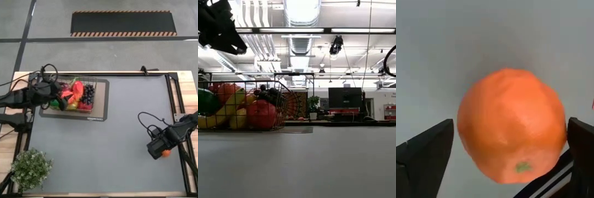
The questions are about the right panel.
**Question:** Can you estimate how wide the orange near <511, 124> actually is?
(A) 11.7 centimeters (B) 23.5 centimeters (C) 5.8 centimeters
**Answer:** C

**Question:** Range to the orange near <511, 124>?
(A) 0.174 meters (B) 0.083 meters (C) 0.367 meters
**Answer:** B

